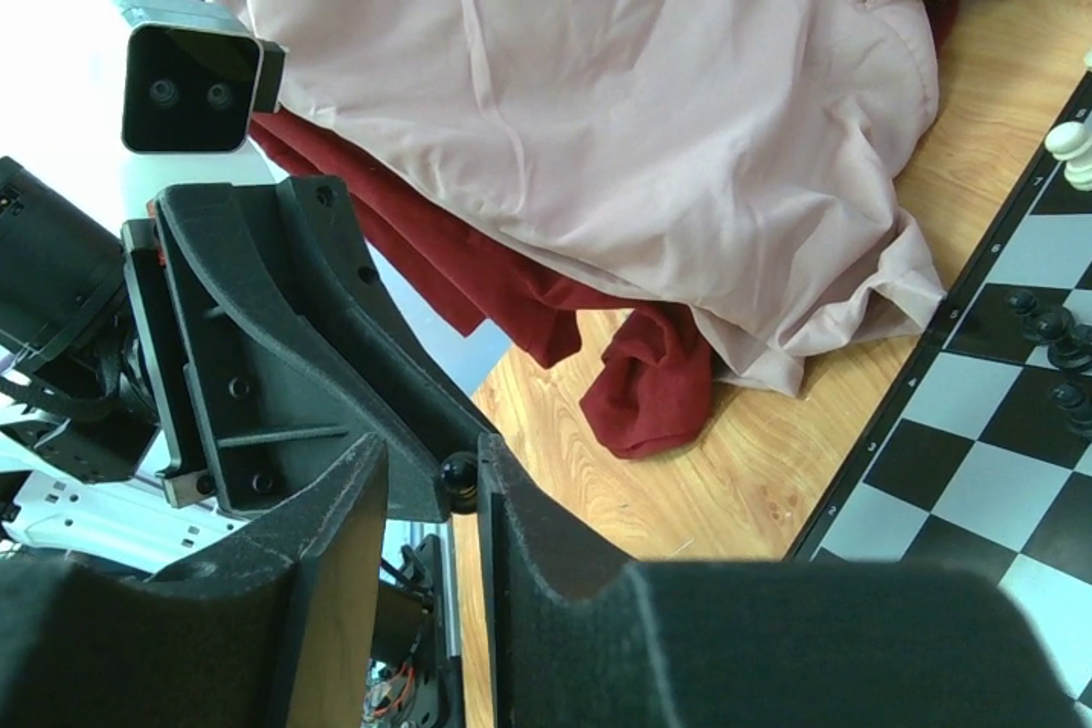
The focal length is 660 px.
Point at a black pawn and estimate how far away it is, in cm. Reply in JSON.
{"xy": [1071, 359], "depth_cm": 22.2}
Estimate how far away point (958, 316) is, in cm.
27.1
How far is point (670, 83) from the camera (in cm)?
36.8
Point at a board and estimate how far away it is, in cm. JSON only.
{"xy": [969, 489], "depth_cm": 23.6}
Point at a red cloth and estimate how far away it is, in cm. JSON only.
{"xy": [645, 403], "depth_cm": 41.4}
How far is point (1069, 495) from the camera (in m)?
0.209
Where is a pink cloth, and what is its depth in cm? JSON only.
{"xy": [664, 141], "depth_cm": 35.7}
